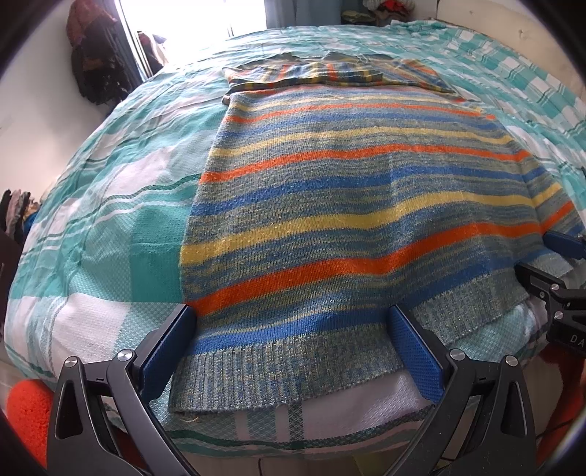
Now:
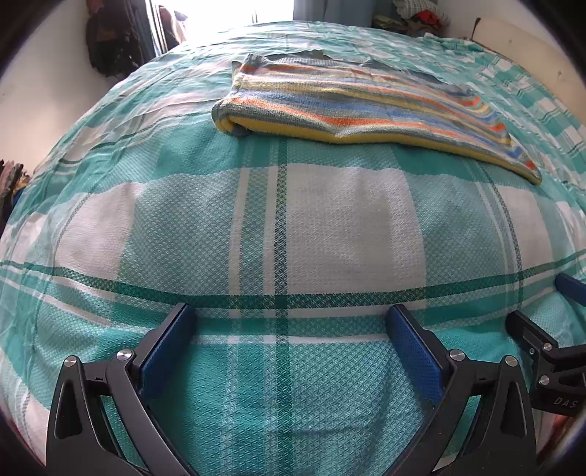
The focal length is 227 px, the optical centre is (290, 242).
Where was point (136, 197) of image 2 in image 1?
[173, 152]
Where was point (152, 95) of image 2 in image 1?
[162, 103]
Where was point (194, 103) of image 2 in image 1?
[200, 103]
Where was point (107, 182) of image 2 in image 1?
[144, 154]
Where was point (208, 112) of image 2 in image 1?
[212, 105]
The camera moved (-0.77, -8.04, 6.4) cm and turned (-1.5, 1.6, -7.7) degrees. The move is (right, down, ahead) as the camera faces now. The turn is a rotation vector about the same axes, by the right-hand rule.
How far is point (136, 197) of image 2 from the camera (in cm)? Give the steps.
In image 1: (173, 152)
Lens distortion: too large to triangulate
Depth ≈ 12.0 cm
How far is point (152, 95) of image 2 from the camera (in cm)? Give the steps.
In image 1: (162, 103)
Lens distortion: too large to triangulate
Depth ≈ 23.4 cm
